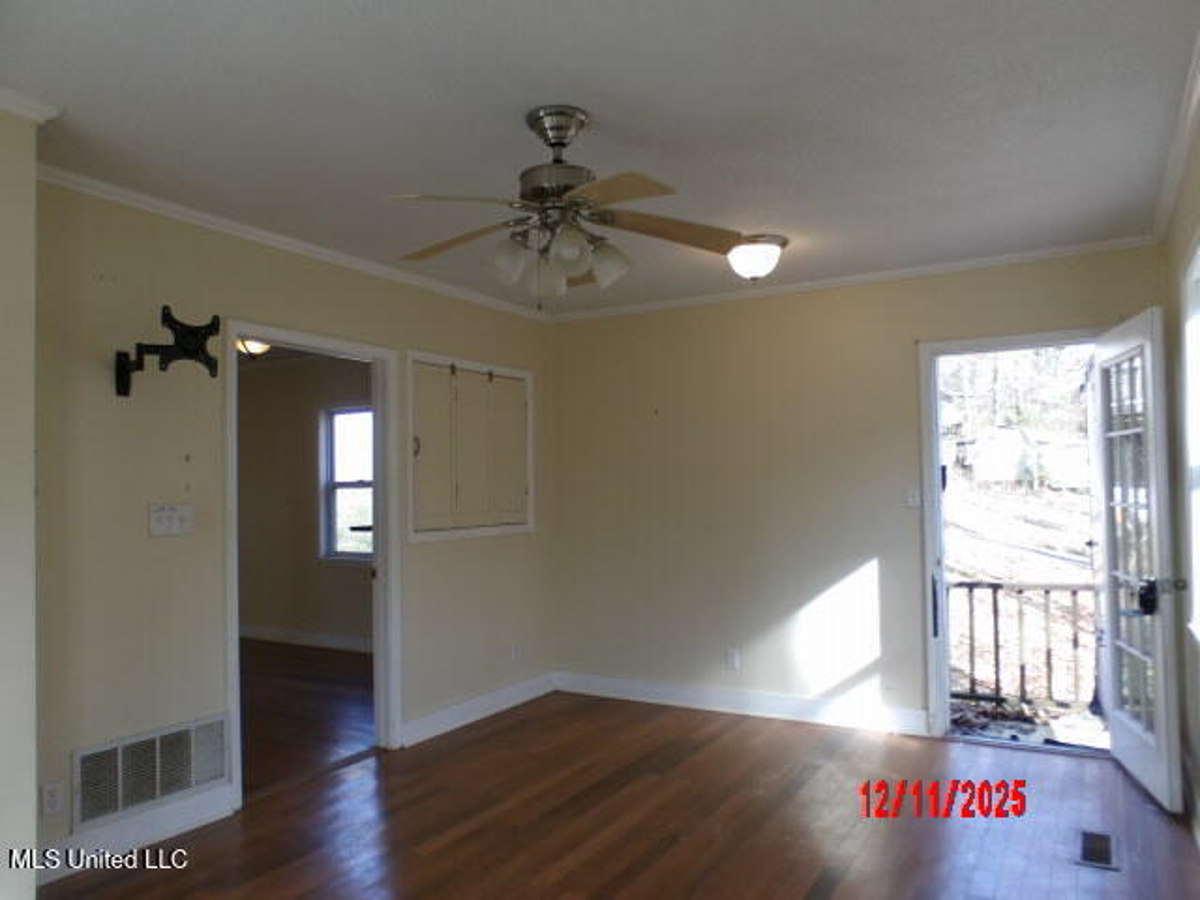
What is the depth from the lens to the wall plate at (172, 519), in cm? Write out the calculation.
Opposite edges: (147, 519), (192, 519)
Actual size across the line of sight ≈ 18.1 cm
Size in the image = 192 − 147 = 45 px
Focal length ≈ 830 px
Distance = focal length × actual size ÷ size in the image = 830 × 18.1 ÷ 45 = 333.8 cm
